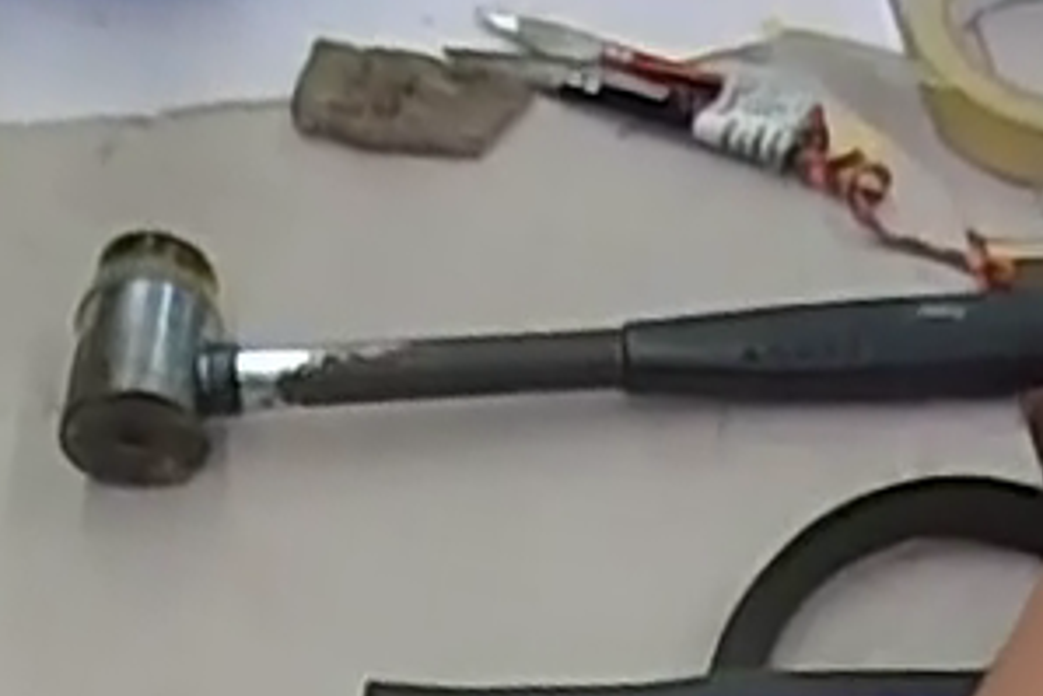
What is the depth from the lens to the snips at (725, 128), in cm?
52.4
